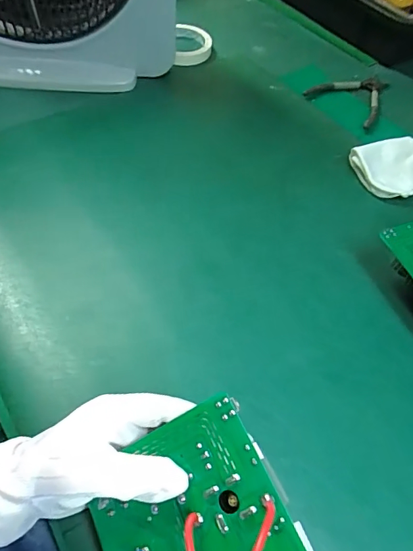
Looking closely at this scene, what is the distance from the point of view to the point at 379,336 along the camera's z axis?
406 mm

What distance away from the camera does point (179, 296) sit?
412 mm

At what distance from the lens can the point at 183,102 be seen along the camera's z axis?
1.886ft

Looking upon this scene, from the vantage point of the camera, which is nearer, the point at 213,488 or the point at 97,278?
the point at 213,488

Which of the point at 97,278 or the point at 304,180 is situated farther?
the point at 304,180

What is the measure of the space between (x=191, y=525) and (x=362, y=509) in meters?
0.161

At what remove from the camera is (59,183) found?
1.587 feet

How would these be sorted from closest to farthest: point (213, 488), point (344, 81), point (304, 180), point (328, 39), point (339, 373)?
point (213, 488), point (339, 373), point (304, 180), point (344, 81), point (328, 39)

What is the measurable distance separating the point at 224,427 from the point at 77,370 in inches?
6.29

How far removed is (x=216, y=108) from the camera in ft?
1.910

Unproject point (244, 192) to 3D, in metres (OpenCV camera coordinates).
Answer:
(0.045, -0.098, 0.507)

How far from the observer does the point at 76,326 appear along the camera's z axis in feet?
1.249

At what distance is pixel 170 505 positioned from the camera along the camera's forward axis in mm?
245

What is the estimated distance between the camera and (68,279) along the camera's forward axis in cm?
41.0

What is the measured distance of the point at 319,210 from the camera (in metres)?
0.498

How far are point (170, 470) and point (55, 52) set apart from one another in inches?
21.93

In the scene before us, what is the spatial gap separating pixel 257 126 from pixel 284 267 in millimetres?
230

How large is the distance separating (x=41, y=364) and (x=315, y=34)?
0.717 metres

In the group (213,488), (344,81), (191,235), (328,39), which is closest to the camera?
(213,488)

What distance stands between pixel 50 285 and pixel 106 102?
0.980 ft

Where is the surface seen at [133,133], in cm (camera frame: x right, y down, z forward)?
(-9.2, -17.8, 53.5)

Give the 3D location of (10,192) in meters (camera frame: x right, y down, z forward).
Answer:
(-0.218, -0.092, 0.471)

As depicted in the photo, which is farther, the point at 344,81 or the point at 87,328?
the point at 344,81
